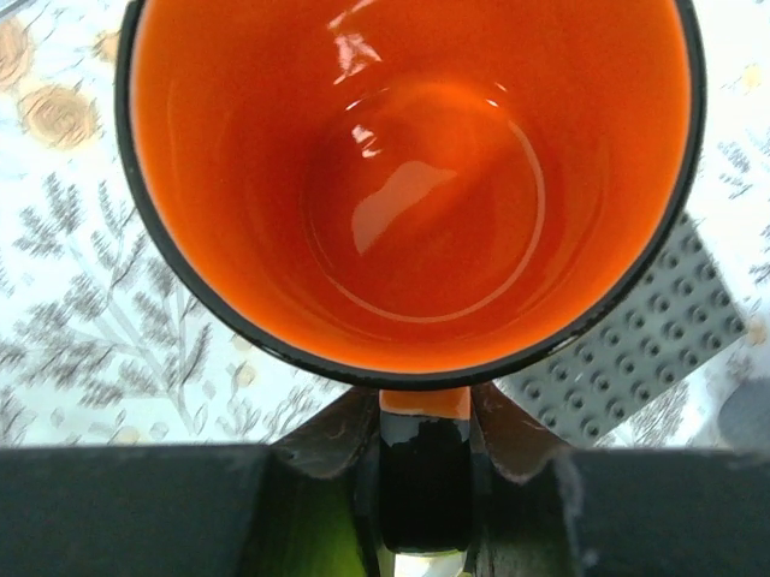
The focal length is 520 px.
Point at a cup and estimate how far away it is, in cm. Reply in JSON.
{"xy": [410, 161], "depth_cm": 14.0}
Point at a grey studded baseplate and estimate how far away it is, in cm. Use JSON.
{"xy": [673, 323], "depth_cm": 25.7}
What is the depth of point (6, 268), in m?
0.210
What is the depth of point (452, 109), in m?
0.137
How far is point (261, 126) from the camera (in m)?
0.114
